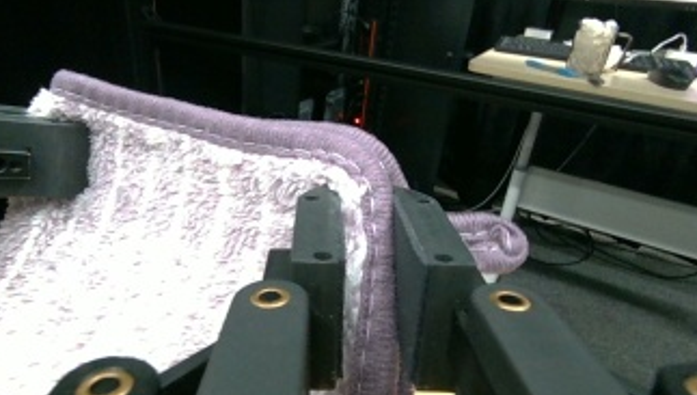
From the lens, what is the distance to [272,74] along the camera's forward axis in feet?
5.062

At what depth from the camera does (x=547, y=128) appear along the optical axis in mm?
1655

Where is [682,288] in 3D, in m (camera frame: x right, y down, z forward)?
(1.147, 0.313, 1.651)

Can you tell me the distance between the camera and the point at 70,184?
14.3 cm

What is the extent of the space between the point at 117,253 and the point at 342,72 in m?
0.949

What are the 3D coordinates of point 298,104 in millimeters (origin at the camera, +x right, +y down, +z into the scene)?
(-191, -353, 1793)

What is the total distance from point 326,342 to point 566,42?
1450 mm

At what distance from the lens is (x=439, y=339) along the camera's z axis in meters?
0.078

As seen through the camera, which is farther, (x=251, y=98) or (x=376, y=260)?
(x=251, y=98)

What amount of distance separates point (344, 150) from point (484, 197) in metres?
1.922

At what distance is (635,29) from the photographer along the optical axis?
4.319 ft

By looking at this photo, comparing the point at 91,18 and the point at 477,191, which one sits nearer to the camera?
the point at 91,18

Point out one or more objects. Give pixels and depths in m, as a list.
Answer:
- purple hem (376, 277): 0.096 m

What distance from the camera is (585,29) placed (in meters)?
0.985

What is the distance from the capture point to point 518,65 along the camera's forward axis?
3.456 feet

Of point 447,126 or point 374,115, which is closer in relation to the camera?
point 447,126

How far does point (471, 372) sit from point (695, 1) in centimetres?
146.9

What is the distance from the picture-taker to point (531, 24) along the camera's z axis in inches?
66.84
